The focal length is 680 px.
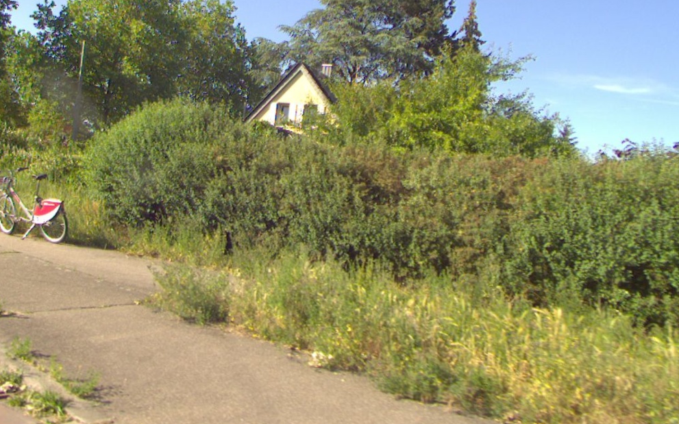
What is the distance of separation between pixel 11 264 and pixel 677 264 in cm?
773

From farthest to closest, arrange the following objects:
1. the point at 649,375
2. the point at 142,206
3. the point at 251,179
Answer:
the point at 142,206 → the point at 251,179 → the point at 649,375

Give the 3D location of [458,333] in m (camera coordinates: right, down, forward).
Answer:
(0.92, 0.93, 5.72)

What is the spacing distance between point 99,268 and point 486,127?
27.7ft

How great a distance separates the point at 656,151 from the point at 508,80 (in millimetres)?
5478

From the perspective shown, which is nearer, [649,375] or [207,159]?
[649,375]

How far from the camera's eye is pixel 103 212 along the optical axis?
1071 centimetres

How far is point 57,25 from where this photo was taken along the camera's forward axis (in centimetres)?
4886

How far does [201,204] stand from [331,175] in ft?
6.95

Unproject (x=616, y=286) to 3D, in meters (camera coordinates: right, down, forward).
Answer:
(3.04, 0.79, 8.27)

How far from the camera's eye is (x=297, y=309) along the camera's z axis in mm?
6210

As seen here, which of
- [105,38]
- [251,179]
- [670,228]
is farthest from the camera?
[105,38]

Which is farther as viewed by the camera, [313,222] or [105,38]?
[105,38]

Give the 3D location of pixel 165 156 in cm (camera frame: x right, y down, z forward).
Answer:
(-292, -89, 1103)

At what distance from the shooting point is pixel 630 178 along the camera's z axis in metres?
8.57

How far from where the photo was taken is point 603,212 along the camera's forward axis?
8.31m

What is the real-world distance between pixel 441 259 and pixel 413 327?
3.85 m

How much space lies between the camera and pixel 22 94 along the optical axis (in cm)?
6465

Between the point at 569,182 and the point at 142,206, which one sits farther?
the point at 142,206

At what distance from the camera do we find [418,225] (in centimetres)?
929

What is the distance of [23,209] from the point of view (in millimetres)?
10232

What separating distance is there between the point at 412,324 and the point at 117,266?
484 centimetres

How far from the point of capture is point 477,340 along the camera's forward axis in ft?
19.5
